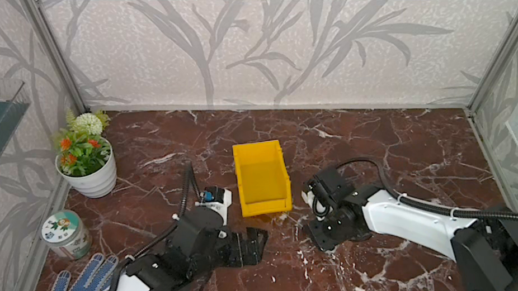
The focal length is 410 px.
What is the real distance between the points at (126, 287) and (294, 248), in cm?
47.5
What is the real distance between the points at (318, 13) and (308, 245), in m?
0.576
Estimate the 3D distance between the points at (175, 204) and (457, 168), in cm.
74.8
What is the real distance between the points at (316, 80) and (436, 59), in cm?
34.0
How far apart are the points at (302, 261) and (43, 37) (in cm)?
84.3
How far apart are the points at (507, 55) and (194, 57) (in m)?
0.842
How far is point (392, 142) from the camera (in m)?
1.160
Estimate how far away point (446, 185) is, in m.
1.068
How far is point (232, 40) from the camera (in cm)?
110.4
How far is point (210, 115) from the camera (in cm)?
122.4
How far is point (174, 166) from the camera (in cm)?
110.5
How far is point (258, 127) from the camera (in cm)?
119.8
